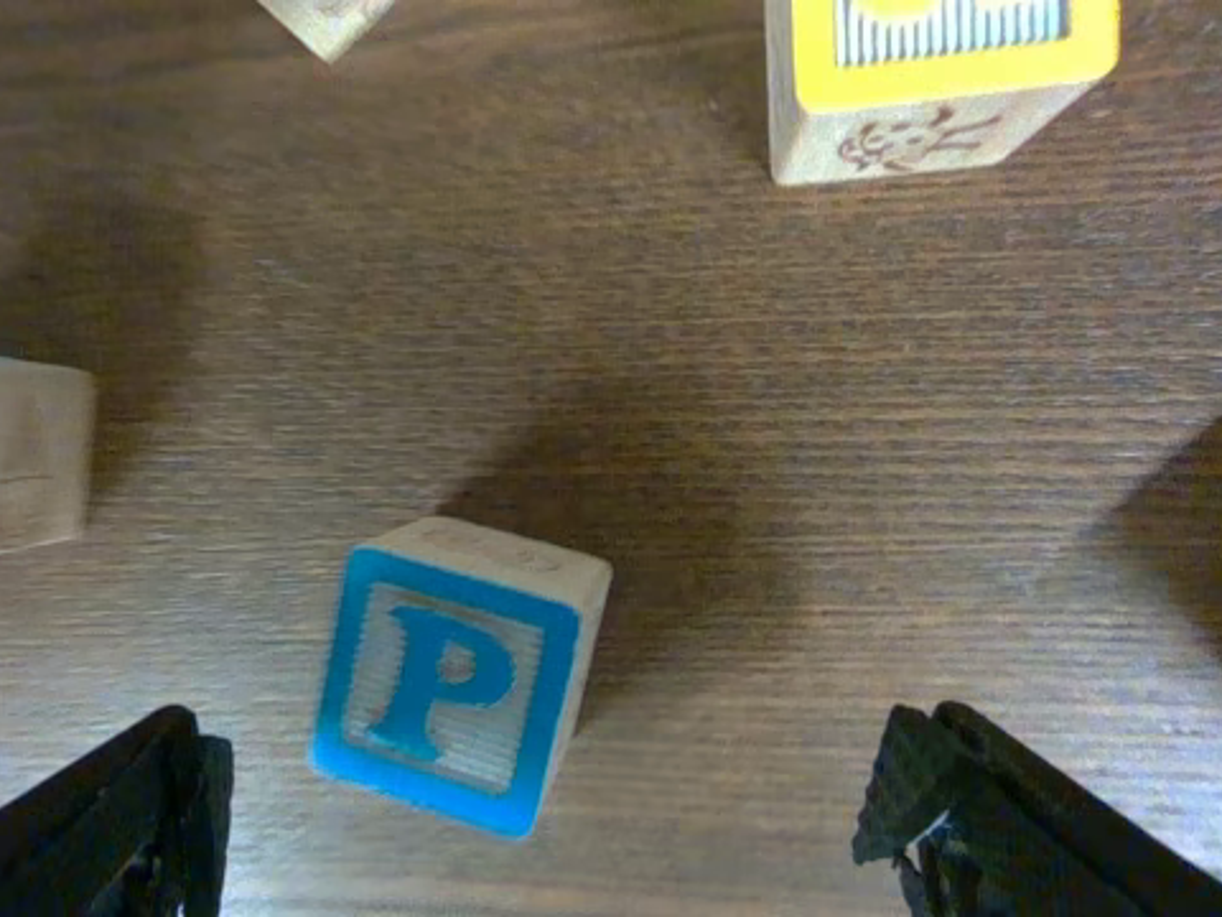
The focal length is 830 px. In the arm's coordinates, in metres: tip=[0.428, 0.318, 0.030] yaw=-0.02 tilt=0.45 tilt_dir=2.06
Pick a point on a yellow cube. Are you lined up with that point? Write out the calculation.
Yellow cube: pixel (920, 85)
Spot straight below the gripper: (519, 740)
Error right in the picture ≈ 0.044 m
Error up in the picture ≈ 0.077 m
Picture right, in the arm's axes = (cos(yaw), sin(yaw)) = (cos(-0.02), sin(-0.02)) = (1.000, -0.020)
Picture up, in the arm's axes = (-sin(yaw), cos(yaw)) = (0.020, 1.000)
Move = error right × picture right + error up × picture up = 0.044 × (1.000, -0.020) + 0.077 × (0.020, 1.000) = (0.046, 0.076) m
Goal = tip + move = (0.428, 0.318) + (0.046, 0.076) = (0.474, 0.394) m
Length of the move = √(0.046² + 0.076²) = 0.089 m
Lined up (within 0.02 m)? 0.089 ≥ 0.02, so no
